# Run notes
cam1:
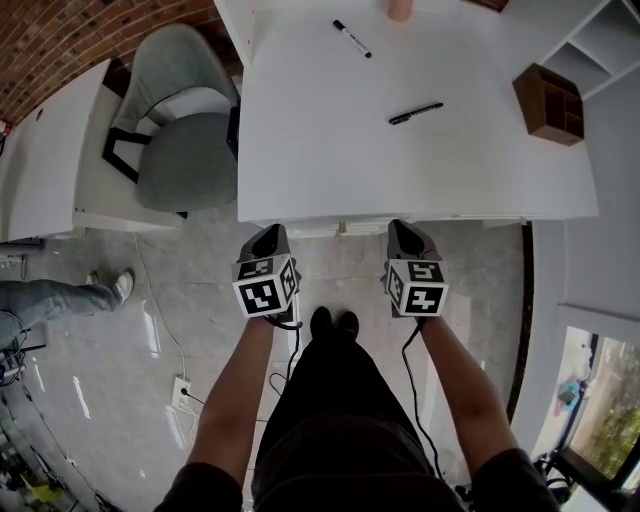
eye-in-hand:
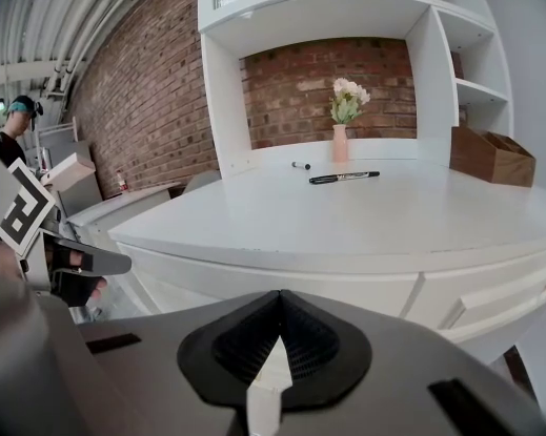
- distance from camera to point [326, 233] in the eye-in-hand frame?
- Roughly 0.122 m from the viewpoint.
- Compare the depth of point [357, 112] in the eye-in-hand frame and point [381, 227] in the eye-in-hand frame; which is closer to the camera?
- Looks like point [381, 227] in the eye-in-hand frame.
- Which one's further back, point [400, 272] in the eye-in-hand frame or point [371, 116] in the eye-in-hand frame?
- Point [371, 116] in the eye-in-hand frame, I'd say.
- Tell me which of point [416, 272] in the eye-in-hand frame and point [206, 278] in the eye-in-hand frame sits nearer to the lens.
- Point [416, 272] in the eye-in-hand frame is closest.
